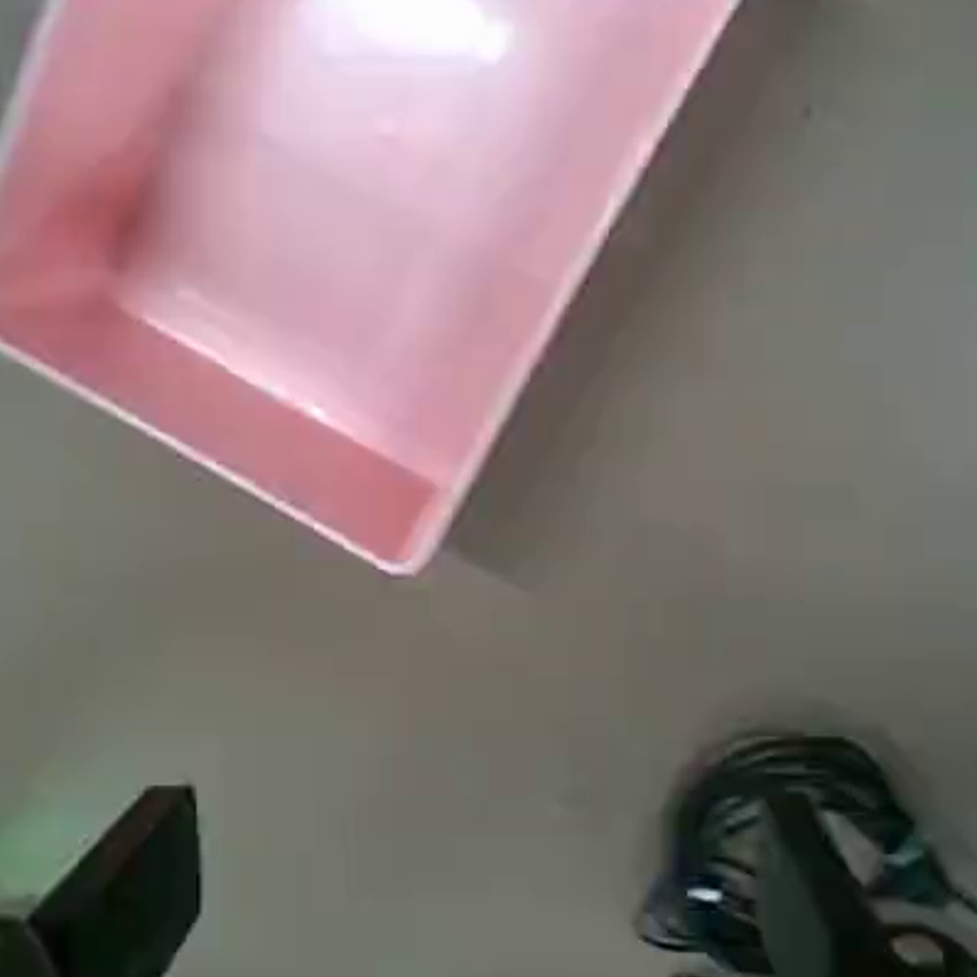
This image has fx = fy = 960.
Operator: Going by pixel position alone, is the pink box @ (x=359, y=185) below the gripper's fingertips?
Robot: no
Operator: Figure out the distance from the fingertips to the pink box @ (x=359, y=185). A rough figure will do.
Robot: 38 centimeters
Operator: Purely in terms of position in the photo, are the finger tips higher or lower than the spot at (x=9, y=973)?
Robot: higher
